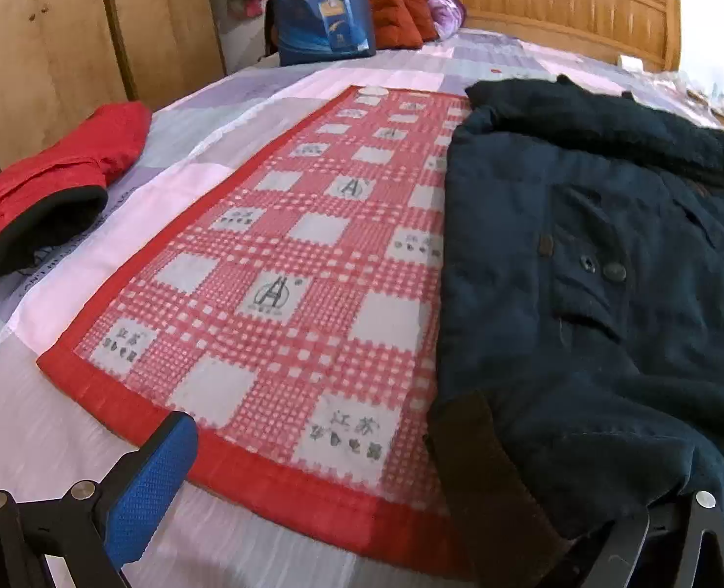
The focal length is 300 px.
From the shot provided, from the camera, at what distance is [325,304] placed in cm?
17.7

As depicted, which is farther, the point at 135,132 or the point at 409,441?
the point at 135,132

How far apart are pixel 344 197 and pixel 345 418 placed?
0.174 meters

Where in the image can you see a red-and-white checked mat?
(299, 276)

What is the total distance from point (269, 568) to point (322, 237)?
18.9 cm

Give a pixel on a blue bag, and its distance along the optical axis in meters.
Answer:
[323,16], 0.644 meters

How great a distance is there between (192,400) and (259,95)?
57.7 cm

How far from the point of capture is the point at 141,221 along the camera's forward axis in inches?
9.54

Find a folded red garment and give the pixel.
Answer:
(44, 192)

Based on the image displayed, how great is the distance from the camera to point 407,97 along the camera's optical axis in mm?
444

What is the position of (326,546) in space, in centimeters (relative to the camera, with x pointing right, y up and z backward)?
(-1.2, -9.3, -9.6)

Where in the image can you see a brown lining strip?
[479,466]

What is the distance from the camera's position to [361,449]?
0.405ft

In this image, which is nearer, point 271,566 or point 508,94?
point 271,566

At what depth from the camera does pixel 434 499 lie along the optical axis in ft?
0.355

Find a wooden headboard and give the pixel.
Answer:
[571, 7]

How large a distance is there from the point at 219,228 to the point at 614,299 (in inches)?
10.72

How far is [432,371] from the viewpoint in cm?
14.8

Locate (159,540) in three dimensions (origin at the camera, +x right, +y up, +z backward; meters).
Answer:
(-0.082, -0.100, -0.088)

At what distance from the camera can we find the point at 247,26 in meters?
1.305

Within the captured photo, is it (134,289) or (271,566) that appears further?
(134,289)

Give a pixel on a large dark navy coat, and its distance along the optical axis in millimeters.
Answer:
[596,285], 164 millimeters

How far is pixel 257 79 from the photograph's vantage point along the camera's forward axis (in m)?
0.632
